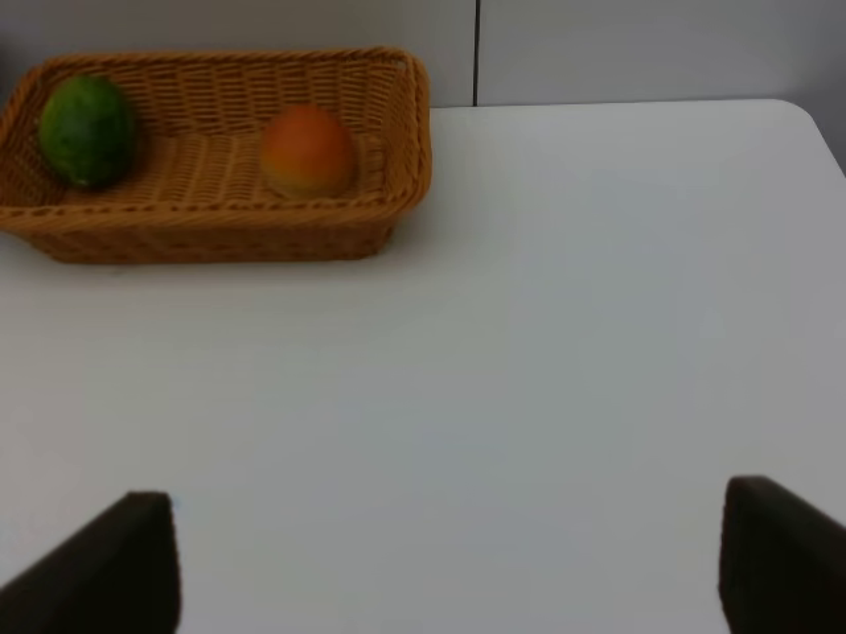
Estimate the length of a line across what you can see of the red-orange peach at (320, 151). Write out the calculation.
Real size ≈ 6.6 cm
Endpoints: (261, 151), (356, 151)
Size in the image = 356 − 261 = 95 px
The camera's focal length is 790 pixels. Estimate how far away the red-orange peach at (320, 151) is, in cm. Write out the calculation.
Depth = focal length × real size / size in the image = 790 × 6.6 / 95 = 54.9 cm
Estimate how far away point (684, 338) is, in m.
0.486
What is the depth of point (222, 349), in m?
0.493
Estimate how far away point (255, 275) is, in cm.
53.8
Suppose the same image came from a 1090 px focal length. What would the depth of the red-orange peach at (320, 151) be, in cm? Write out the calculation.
Depth = focal length × real size / size in the image = 1090 × 6.6 / 95 = 75.7 cm
